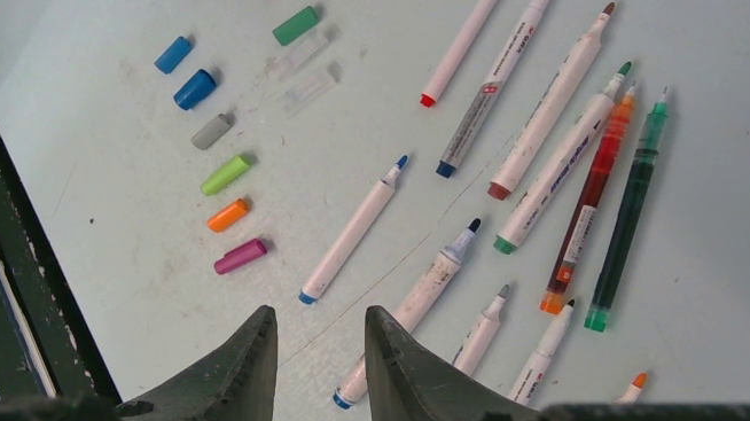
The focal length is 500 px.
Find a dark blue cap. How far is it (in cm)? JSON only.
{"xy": [201, 85], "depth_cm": 36.4}
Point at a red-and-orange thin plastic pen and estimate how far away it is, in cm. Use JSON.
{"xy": [552, 303], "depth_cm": 25.6}
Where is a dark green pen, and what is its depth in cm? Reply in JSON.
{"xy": [647, 153], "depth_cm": 23.9}
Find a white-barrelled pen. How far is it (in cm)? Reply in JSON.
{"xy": [481, 336], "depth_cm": 27.0}
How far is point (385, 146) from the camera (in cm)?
30.8
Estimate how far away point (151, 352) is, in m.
0.39
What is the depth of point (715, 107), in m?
0.23
